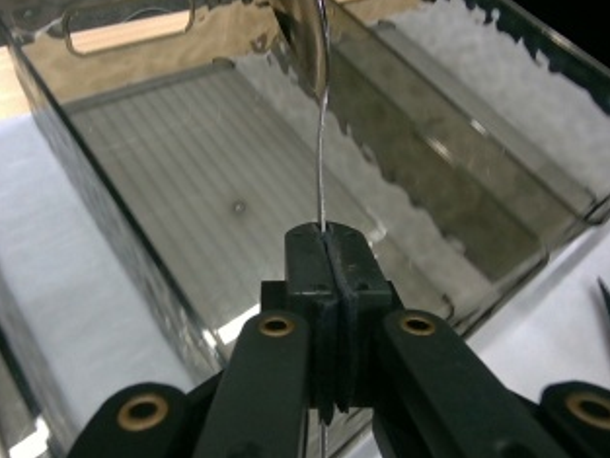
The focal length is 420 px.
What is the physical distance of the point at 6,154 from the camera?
9.47 inches

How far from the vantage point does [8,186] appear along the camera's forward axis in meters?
0.23

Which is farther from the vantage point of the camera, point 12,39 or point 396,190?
point 396,190

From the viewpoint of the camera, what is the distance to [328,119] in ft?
0.91

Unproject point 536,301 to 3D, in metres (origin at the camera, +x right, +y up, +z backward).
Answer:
(0.150, -0.047, -0.280)

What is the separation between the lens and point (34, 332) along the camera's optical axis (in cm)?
19.3

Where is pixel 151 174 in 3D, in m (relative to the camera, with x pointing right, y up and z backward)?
(-0.095, 0.034, -0.256)

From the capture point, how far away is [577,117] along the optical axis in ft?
1.10

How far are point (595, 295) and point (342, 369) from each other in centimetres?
28.7

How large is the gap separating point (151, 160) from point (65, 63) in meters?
0.08

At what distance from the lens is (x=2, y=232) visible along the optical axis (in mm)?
215

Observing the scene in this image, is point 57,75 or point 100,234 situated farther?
point 57,75

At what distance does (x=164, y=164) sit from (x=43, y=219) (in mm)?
76

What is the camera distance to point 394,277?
25.8cm

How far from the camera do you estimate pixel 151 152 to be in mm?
266

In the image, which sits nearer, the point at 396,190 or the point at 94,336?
the point at 94,336

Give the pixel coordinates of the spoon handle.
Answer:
(322,141)

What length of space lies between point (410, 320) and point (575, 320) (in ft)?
0.86
